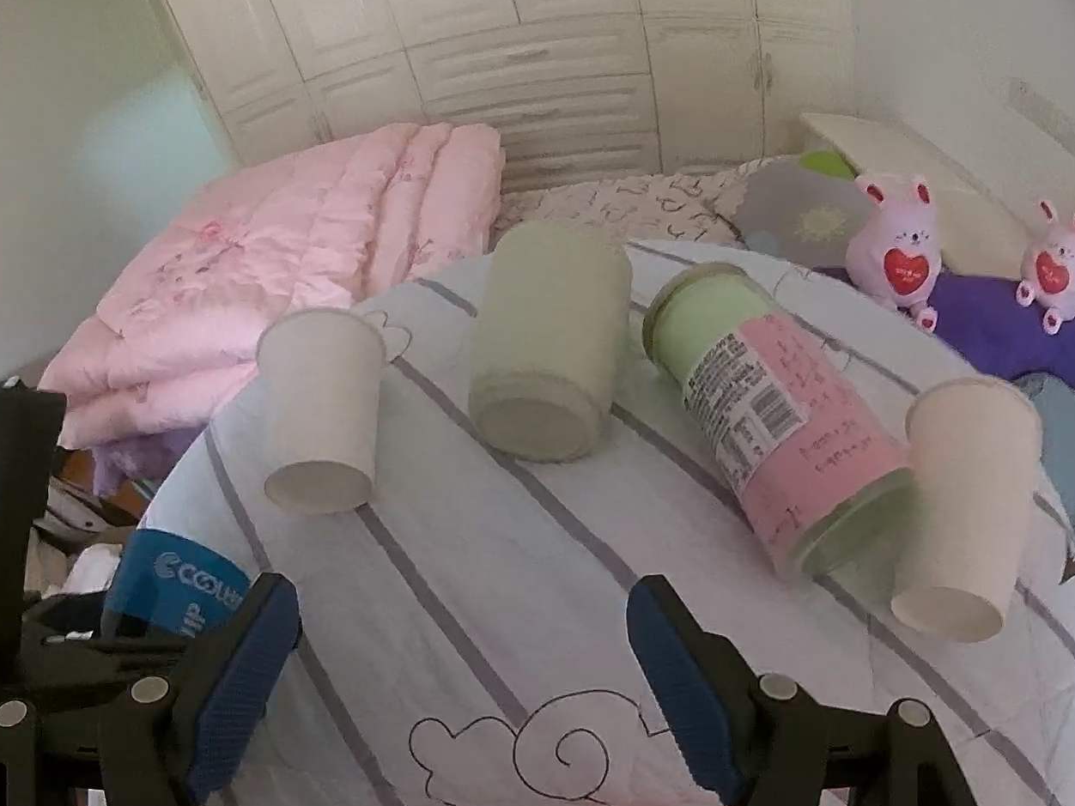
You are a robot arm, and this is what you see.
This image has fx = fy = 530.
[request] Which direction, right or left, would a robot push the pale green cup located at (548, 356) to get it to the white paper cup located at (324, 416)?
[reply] left
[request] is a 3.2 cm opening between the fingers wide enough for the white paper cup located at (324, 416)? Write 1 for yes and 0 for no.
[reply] 0
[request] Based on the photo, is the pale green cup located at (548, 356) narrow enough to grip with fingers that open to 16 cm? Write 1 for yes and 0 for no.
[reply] 1
